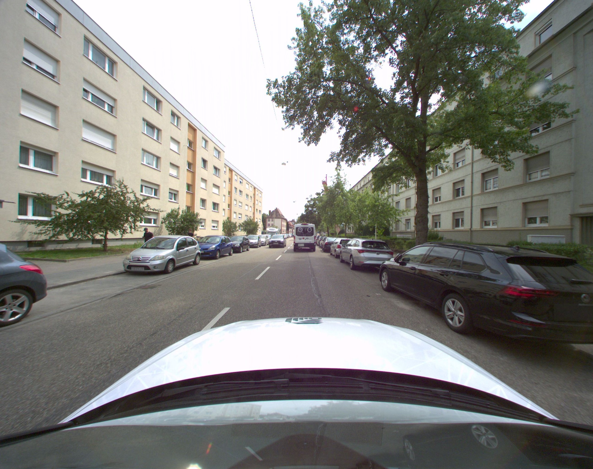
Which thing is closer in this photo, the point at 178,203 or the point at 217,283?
the point at 217,283

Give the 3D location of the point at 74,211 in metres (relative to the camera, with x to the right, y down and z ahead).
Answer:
(-14.80, -1.37, 14.48)

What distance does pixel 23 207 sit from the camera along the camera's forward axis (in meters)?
12.4

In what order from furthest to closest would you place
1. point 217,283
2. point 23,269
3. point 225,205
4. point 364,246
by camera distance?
point 225,205 > point 364,246 > point 217,283 > point 23,269

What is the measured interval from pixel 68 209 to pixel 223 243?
9.07 m

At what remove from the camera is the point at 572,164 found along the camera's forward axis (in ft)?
41.9

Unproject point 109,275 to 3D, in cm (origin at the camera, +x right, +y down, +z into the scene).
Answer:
(-697, 153, 808)

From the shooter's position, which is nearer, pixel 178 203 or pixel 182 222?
pixel 182 222

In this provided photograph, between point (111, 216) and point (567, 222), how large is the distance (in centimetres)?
2670

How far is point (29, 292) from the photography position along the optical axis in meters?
4.17

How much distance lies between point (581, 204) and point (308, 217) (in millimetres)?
52155

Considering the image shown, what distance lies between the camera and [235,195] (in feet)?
164

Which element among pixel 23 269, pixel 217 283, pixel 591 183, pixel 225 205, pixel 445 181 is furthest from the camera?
pixel 225 205

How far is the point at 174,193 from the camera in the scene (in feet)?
82.1

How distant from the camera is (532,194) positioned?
48.7 feet

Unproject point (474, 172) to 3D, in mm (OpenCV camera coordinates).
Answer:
(15632, -5358, 19925)

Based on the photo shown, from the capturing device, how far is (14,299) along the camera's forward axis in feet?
13.0

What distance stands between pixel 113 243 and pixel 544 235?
29079mm

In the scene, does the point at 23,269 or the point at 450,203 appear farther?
the point at 450,203

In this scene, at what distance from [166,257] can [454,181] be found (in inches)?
1019

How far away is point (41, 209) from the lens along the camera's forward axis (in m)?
13.3

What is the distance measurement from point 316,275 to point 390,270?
2995mm

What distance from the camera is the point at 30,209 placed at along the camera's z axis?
40.8 feet
